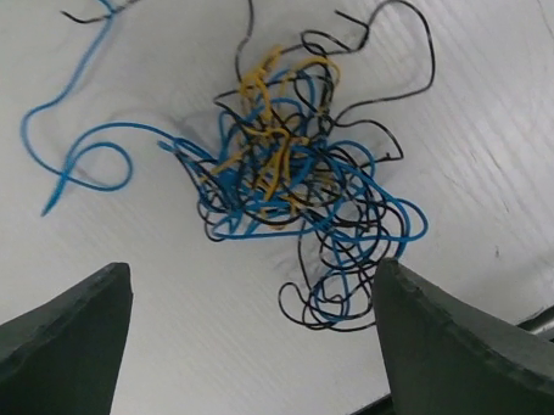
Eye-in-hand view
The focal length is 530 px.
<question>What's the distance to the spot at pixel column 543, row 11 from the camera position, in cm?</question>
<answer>Approx. 22.7 centimeters</answer>
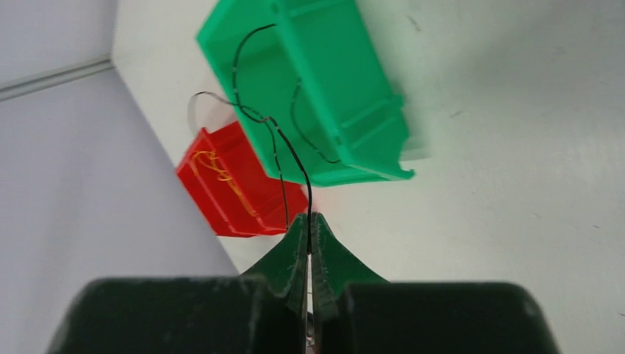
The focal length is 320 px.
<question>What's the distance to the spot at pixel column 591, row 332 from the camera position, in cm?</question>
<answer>Approx. 23.8 centimeters</answer>
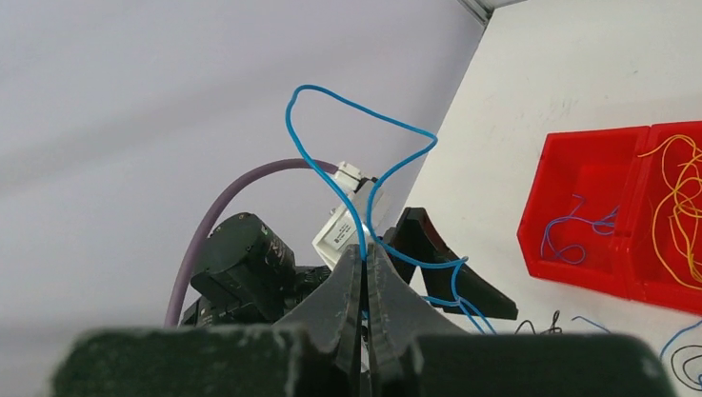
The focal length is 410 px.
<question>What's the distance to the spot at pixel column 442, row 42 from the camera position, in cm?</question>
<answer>Approx. 89.3 centimeters</answer>
